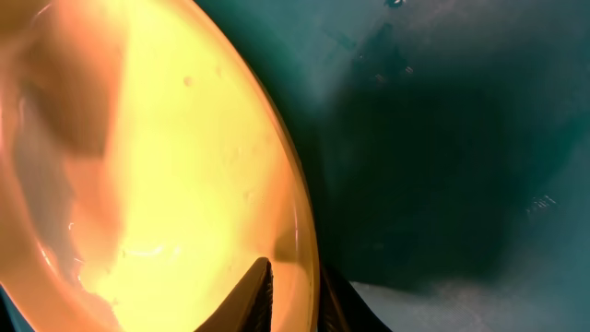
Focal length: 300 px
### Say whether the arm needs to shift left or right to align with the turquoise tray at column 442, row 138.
right

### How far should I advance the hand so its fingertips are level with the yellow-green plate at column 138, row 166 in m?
0.034

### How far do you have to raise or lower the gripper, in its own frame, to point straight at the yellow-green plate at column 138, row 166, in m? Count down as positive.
-0.022

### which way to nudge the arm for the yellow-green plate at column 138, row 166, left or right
left

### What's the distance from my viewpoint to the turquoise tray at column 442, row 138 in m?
0.080

